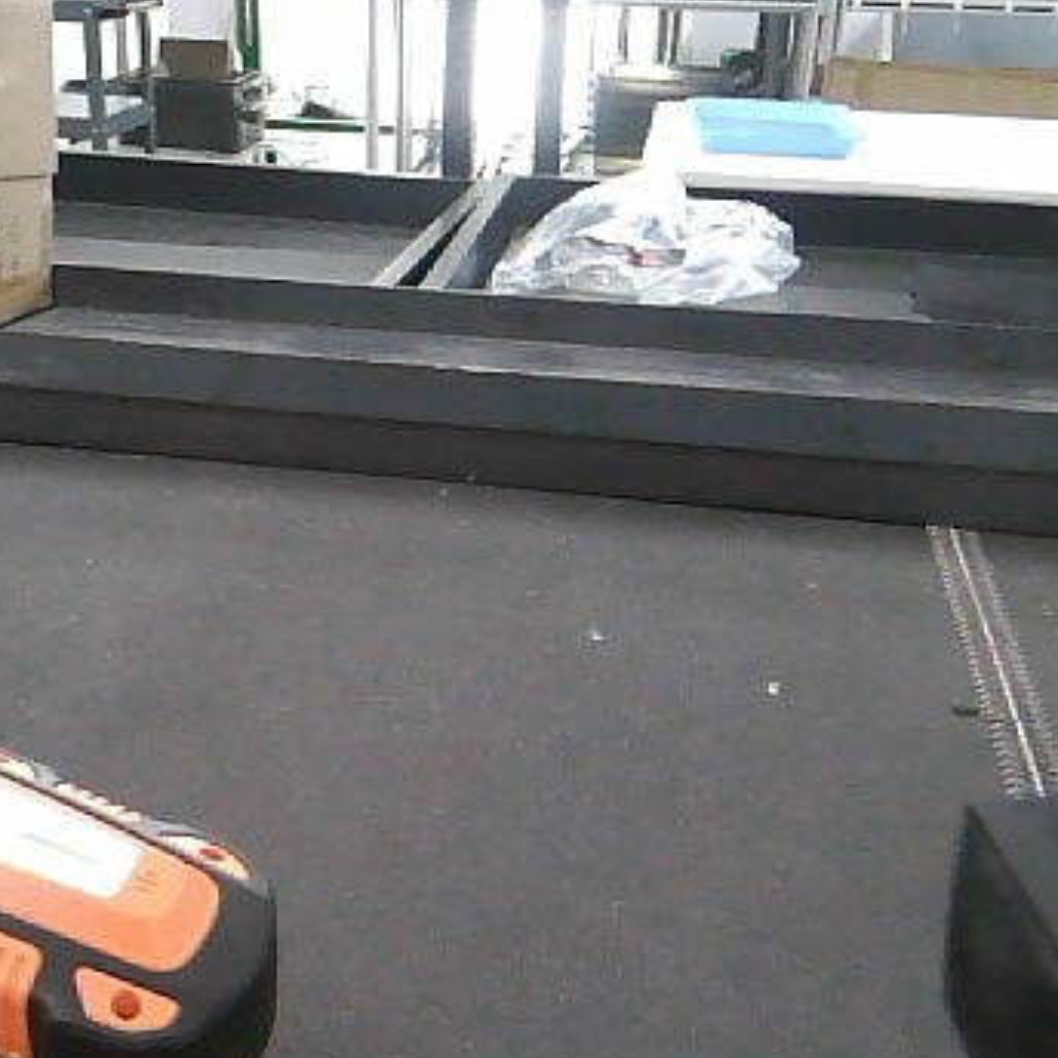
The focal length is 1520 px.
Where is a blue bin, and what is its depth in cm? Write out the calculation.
Position in the image: (739, 127)
Edges: (695, 123), (858, 132)
Size in pixels = sqrt((858 - 695)^2 + (132 - 123)^2) = 163 px
Physical size ≈ 22.6 cm
Distance = focal length * physical size / size in pixels = 1520 * 22.6 / 163 = 210.7 cm
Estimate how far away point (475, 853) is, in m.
0.62
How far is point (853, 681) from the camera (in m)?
0.74
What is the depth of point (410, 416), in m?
0.94
